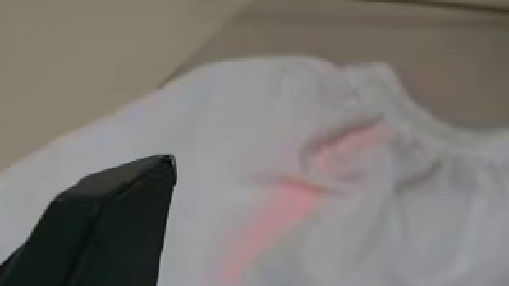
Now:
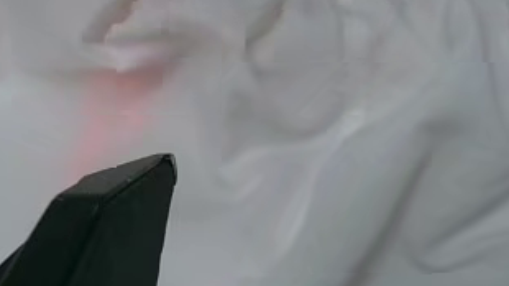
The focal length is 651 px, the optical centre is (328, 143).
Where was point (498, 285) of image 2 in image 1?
out of view
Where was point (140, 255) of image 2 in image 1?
on the gripper
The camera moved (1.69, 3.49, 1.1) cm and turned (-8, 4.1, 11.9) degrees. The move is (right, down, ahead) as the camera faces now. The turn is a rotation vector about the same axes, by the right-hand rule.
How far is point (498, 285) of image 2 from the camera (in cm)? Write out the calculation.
Same point in image 1: out of view, so can't triangulate
Estimated depth ≈ 18.1 cm
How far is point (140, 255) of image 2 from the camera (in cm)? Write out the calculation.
Same point in image 1: it moves with the camera, so can't triangulate
Estimated depth ≈ 8.6 cm
